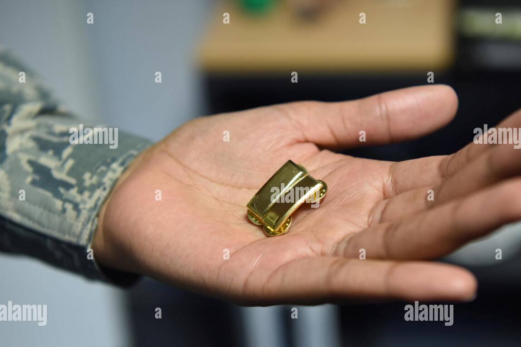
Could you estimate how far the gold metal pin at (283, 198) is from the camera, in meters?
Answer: I'd say 0.280 m.
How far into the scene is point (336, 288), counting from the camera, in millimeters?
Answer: Depth: 239 mm.
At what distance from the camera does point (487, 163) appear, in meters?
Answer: Somewhere near 0.237 m.
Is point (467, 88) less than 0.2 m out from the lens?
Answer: Nope.
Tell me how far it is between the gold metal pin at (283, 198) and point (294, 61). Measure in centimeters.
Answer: About 13.8 cm, straight-line.
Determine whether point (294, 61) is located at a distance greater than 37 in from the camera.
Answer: Nope.
